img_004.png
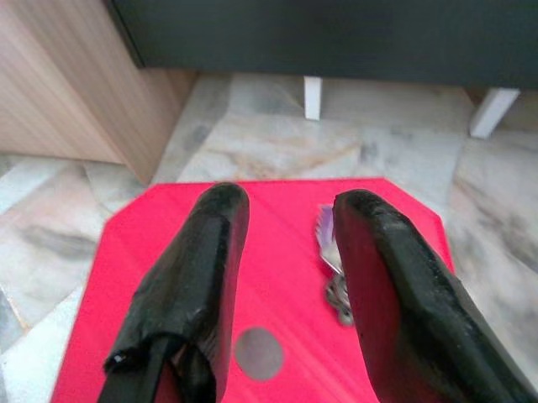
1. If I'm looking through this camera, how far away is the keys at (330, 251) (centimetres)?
23.8 cm
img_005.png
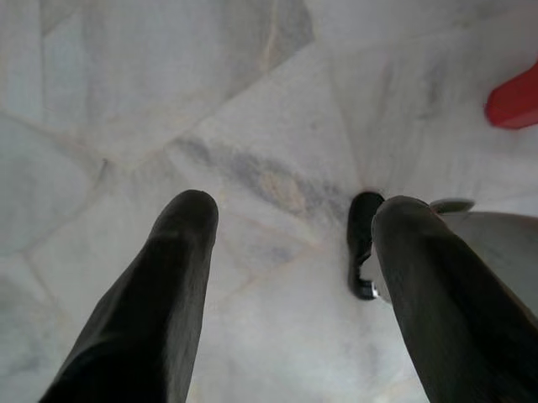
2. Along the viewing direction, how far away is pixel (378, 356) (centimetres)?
63.9 cm
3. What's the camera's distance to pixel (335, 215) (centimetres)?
63.5 cm
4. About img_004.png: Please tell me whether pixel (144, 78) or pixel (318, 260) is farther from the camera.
pixel (144, 78)
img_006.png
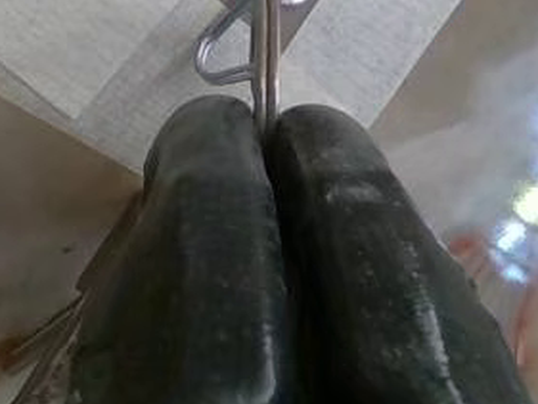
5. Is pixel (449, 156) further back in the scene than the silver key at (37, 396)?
yes
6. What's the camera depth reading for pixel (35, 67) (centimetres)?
10.5 cm
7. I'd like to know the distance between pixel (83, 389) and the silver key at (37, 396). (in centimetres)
8.8 cm
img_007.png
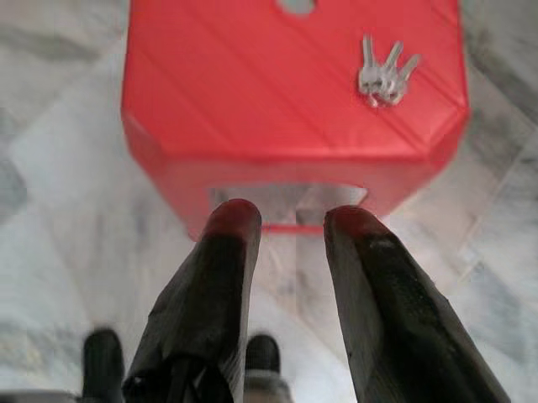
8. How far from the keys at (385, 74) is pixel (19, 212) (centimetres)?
73.3 cm
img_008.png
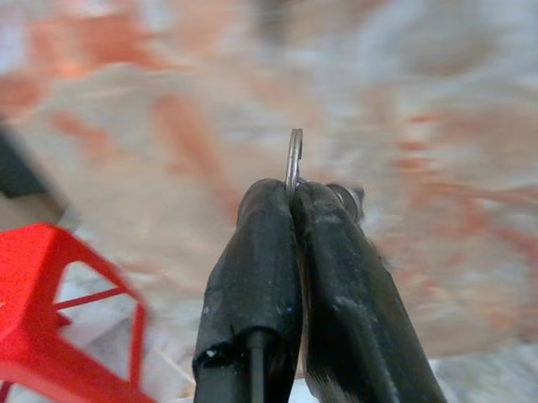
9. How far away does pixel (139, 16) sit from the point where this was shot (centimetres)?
19.7 cm
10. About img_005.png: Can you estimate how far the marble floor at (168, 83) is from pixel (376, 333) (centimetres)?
62.1 cm
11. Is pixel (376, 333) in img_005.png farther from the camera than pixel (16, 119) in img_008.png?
yes
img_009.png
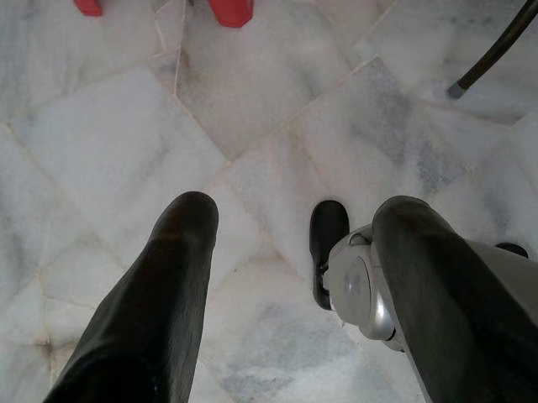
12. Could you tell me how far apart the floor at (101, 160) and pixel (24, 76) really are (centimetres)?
23.1 cm
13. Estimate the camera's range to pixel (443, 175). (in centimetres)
61.9 cm
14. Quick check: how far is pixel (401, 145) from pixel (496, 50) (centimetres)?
19.7 cm
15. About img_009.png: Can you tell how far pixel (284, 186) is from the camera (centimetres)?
63.6 cm
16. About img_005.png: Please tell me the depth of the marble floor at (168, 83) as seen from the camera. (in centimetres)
66.3 cm
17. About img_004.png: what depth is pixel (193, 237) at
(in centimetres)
6.5 cm
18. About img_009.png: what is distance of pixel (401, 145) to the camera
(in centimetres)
62.4 cm
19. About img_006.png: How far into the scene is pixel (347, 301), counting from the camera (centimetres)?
6.5 cm
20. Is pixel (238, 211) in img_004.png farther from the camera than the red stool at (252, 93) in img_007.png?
no
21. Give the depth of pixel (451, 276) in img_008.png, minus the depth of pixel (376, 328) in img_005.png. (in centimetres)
-27.4 cm
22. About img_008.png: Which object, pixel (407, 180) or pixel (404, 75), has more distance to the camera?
pixel (407, 180)
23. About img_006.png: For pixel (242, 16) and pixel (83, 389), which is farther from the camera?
pixel (242, 16)
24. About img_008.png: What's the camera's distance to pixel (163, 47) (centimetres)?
20.8 cm
